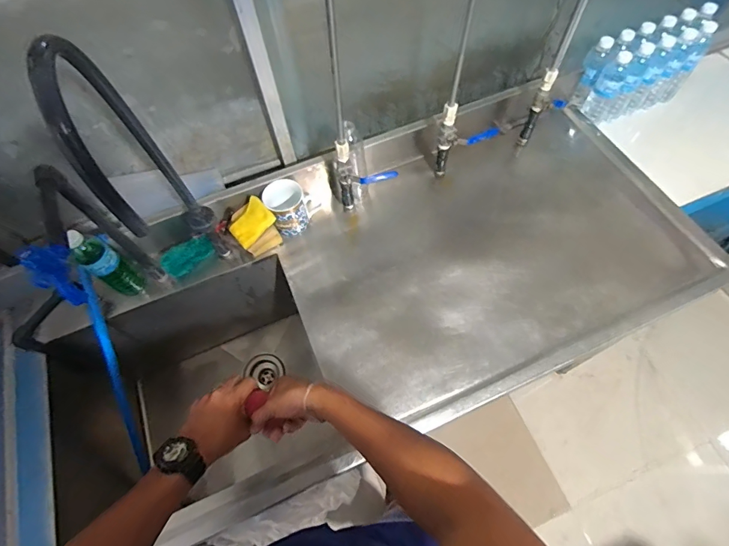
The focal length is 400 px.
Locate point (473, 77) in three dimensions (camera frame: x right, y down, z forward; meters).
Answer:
(0.277, -0.497, 1.012)

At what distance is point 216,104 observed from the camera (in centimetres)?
81.2

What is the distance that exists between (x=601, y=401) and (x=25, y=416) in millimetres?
1803

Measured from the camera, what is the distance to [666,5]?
96.8 centimetres

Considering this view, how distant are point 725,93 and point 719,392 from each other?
3.401ft

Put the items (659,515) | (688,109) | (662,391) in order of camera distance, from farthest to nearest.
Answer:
(662,391), (659,515), (688,109)

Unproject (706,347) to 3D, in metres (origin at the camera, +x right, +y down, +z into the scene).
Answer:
(1.272, 0.276, 1.479)

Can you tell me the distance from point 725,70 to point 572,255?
31.84 inches

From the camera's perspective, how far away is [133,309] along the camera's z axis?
2.821 ft

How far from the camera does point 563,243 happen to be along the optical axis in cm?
88.5

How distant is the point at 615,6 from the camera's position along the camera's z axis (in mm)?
927

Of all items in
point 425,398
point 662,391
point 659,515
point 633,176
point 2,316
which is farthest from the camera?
point 662,391

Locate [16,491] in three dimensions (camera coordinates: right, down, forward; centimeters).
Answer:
(-62.5, 39.2, 71.4)

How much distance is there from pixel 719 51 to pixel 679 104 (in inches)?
7.13

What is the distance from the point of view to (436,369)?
0.78 meters

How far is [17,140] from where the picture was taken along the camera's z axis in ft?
2.35

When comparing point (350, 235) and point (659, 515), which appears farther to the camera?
point (659, 515)

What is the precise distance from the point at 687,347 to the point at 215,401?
1726 millimetres

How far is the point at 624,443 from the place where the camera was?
1.51m

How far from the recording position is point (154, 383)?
1.09 meters

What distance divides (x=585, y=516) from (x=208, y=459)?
4.300 ft

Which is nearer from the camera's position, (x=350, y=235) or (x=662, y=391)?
(x=350, y=235)

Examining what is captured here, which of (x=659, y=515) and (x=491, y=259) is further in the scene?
(x=659, y=515)
